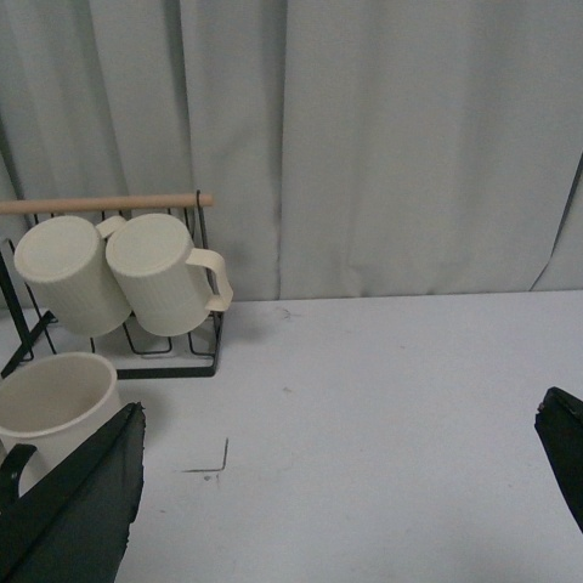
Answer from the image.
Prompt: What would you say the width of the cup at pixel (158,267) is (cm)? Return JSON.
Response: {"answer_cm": 8.1}

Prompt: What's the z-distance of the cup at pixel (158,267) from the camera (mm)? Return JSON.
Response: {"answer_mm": 409}

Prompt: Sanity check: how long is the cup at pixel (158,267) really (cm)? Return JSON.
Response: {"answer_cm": 11.8}

